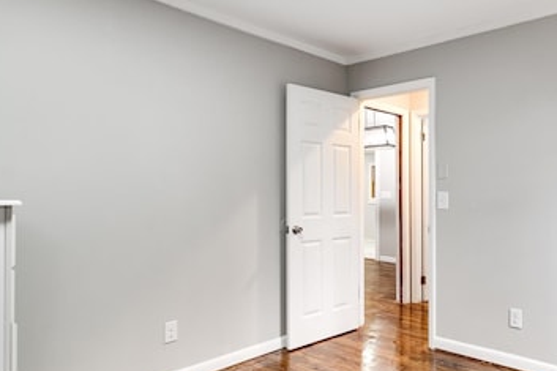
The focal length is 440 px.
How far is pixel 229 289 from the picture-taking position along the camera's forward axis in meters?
3.16

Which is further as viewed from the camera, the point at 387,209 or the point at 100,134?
the point at 387,209

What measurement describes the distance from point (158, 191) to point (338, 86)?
74.6 inches

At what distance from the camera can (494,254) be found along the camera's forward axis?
9.29 feet

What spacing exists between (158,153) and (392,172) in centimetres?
568

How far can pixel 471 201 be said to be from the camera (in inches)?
117

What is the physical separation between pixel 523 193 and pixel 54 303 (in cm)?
280

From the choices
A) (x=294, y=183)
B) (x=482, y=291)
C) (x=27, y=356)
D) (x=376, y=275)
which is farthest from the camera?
(x=376, y=275)

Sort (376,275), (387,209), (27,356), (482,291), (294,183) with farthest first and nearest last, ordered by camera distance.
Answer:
(387,209), (376,275), (294,183), (482,291), (27,356)

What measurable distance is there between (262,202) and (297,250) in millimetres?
461

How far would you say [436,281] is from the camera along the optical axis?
3171 millimetres

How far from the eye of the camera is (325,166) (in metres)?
3.65

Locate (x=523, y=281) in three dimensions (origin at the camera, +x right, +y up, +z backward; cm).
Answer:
(164, -65, -266)

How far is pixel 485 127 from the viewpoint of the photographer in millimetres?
2916

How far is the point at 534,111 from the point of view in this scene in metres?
2.64

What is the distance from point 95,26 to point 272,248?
1.80 metres

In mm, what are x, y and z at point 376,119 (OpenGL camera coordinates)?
(1789, 1191, -7725)

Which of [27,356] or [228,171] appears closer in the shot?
[27,356]

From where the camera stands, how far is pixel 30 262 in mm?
2442

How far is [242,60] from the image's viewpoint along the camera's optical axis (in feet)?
10.8

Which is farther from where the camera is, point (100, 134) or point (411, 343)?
point (411, 343)

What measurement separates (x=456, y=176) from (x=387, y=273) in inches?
145

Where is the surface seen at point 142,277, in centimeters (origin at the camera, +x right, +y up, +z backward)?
(-76, -54, -280)
